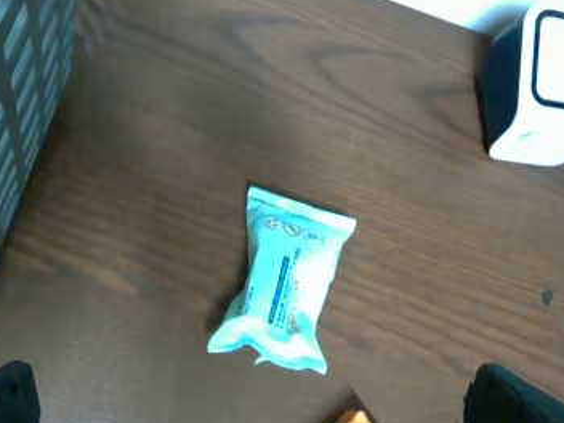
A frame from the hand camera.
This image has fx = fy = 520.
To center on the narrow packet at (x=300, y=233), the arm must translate right.
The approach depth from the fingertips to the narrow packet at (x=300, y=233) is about 27cm.
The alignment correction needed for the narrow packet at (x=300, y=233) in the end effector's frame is 4cm to the right and 12cm down.
